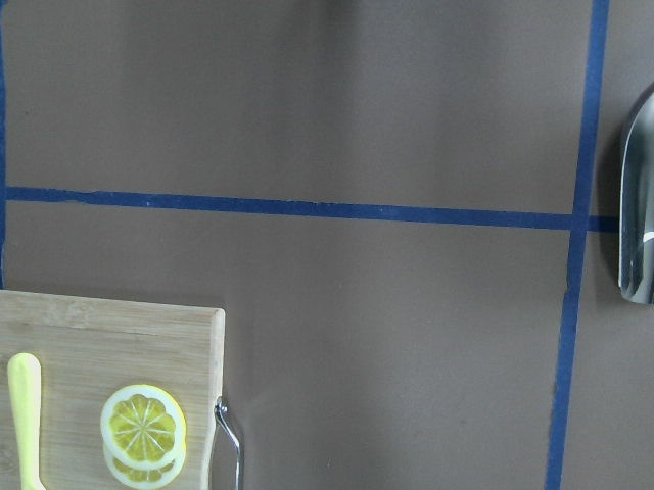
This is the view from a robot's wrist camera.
> How far from the camera would you say the spot at (x=545, y=63) is? Use a full sentence.
By my estimate, the spot at (x=545, y=63) is 29.7cm from the camera.
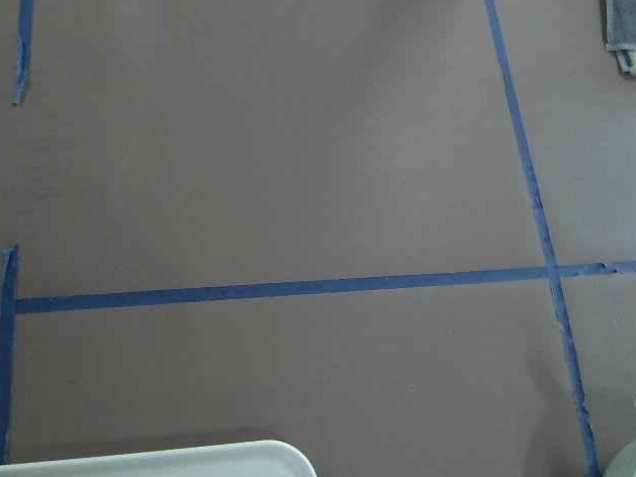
> How far from the camera would you say the spot at (x=370, y=241) is? Use a full sentence.
By my estimate, the spot at (x=370, y=241) is 36.2cm from the camera.
